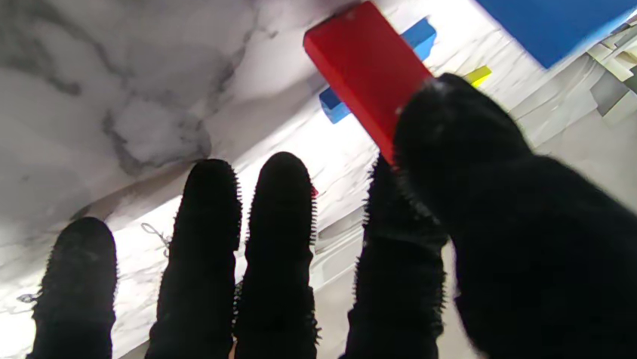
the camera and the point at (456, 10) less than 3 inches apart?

no

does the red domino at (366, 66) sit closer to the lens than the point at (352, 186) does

yes

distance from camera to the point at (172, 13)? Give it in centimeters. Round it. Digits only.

7

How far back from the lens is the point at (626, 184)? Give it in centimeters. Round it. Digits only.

93

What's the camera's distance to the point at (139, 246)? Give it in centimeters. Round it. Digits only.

16

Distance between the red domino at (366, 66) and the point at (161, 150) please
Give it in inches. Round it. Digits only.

2

